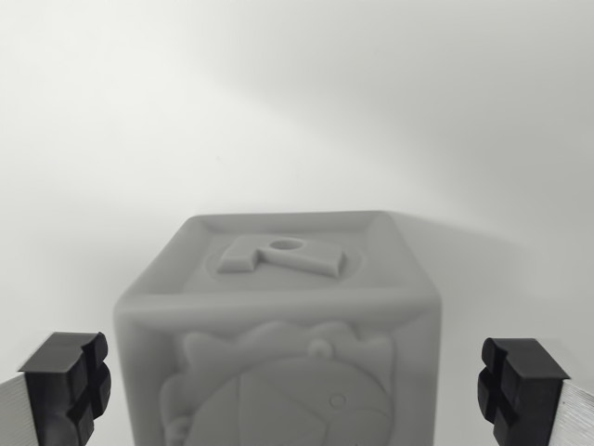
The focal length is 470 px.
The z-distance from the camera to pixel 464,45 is 12 cm.
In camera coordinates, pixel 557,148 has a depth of 12 cm.
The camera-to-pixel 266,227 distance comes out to 13 cm.
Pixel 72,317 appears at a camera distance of 14 cm.
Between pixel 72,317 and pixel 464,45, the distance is 13 cm.
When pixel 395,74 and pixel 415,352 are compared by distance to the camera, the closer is pixel 415,352.
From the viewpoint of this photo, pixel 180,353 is 8 cm away.
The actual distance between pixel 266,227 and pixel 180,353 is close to 5 cm.
